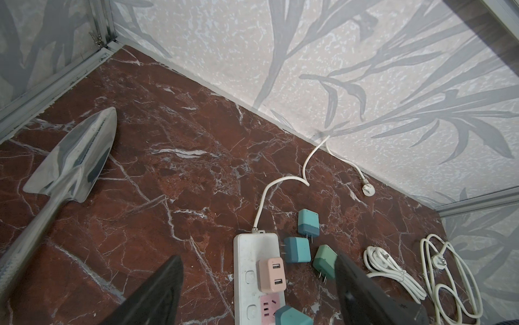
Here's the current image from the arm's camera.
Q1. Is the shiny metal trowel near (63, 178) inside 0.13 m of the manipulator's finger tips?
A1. no

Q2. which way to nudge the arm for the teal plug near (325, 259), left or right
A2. right

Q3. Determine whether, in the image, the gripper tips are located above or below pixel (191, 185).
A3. below

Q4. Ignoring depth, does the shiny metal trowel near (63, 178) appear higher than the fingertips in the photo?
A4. yes

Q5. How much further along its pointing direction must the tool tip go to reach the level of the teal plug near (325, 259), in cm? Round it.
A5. roughly 18 cm

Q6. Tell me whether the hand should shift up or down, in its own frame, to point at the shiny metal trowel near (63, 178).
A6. down

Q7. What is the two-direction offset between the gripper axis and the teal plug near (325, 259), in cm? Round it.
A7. 13 cm to the right, 24 cm down

